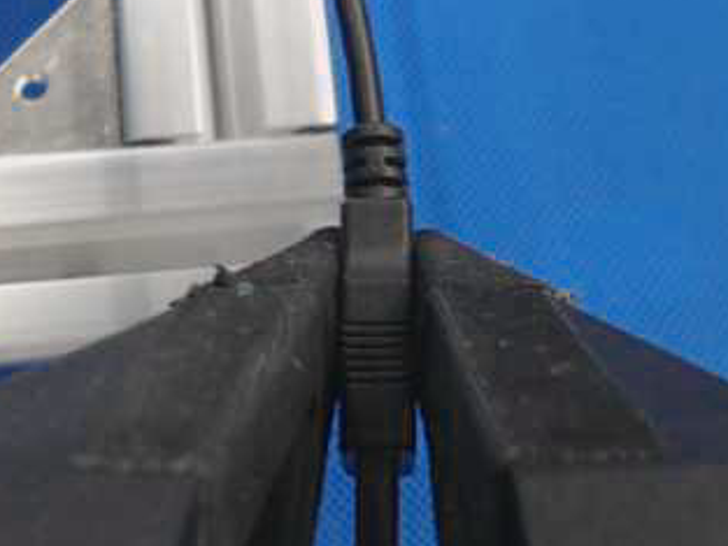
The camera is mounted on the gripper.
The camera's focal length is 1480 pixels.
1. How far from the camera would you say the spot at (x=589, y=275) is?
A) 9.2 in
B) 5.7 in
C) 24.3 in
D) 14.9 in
A)
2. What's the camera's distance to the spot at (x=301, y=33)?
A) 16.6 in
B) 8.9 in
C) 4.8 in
B)
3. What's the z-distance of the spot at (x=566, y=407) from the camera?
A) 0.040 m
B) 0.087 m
B)
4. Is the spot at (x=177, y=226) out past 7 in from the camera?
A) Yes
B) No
A)
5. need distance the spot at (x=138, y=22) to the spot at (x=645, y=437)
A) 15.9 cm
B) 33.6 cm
A)
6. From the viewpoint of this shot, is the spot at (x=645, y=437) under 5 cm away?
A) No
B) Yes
A)
